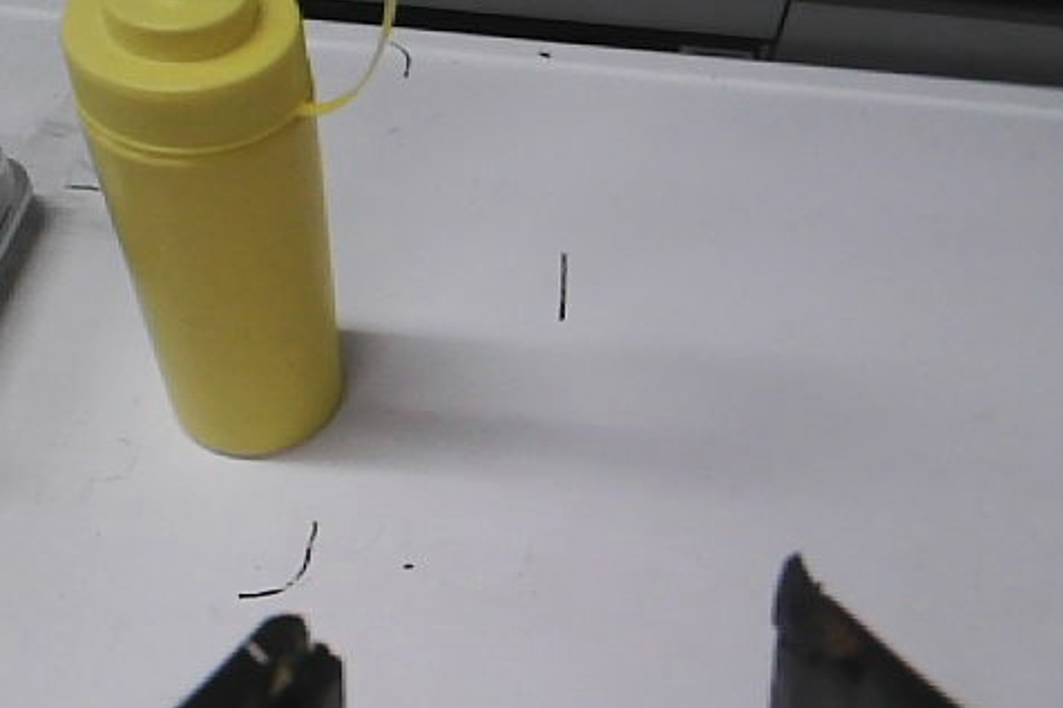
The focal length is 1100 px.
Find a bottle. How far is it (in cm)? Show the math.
Pixel: (186, 52)
Edges: (103, 190), (315, 136)
Size in the image = √((315 - 103)² + (190 - 136)²) = 219 px
Actual size ≈ 5.9 cm
Depth = focal length · actual size / size in the image = 1100 · 5.9 / 219 = 29.6 cm
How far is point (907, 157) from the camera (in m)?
0.532
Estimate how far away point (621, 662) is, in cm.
36.4
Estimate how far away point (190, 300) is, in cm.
32.9
